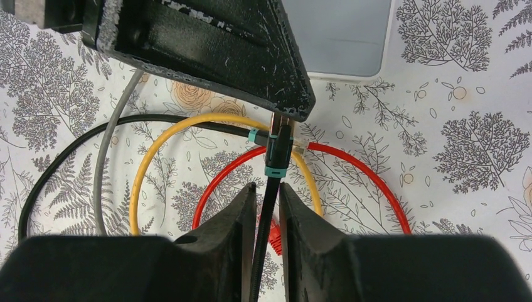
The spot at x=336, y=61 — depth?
Around 19.2 cm
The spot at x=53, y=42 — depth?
Around 26.0 cm
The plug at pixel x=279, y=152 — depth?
Around 13.0 cm
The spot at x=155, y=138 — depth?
Around 24.8 cm
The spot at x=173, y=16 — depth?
Around 9.2 cm
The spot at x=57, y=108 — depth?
Around 26.4 cm
